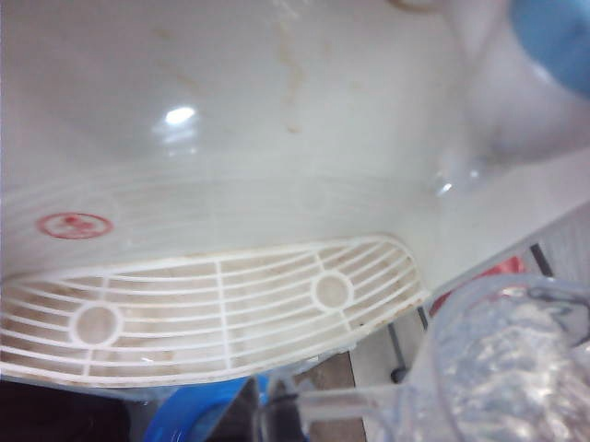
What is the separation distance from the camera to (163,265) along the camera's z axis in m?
0.225

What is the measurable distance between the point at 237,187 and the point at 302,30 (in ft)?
0.254

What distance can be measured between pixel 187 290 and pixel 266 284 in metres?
0.042

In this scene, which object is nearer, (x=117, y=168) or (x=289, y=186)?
(x=117, y=168)

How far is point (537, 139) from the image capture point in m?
0.134

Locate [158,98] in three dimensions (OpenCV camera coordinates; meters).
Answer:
(-0.039, -0.034, 0.114)

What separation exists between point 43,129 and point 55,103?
0.041 ft

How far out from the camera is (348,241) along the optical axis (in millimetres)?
244

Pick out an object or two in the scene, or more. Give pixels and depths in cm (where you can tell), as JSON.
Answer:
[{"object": "mug", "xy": [512, 359]}, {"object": "drip grille", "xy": [212, 308], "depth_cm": 22.2}]

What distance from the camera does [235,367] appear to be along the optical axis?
0.213 meters

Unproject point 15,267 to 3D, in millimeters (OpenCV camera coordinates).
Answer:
(-135, 21, 198)

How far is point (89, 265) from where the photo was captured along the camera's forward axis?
0.213 meters

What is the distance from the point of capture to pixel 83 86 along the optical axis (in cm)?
10.5

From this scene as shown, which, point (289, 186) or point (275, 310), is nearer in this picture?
point (289, 186)

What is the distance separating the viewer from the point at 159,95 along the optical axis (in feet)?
0.370

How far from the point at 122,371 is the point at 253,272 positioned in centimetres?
8.0

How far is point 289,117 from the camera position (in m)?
0.131

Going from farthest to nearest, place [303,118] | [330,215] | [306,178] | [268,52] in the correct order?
[330,215] → [306,178] → [303,118] → [268,52]
